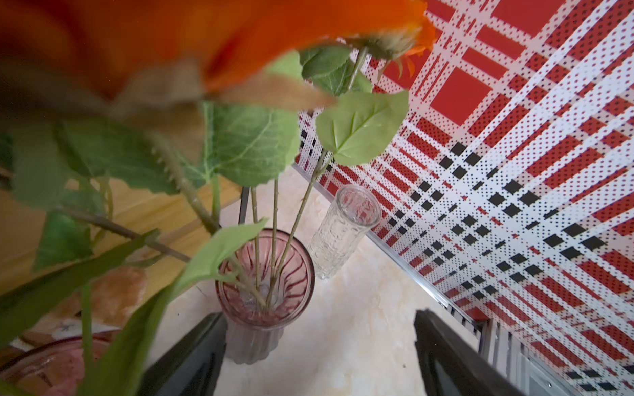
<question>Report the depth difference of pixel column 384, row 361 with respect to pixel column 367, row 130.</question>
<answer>8.5 in</answer>
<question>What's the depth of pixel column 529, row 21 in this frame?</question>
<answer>12.1 in</answer>
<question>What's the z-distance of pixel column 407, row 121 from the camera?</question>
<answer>18.4 in</answer>
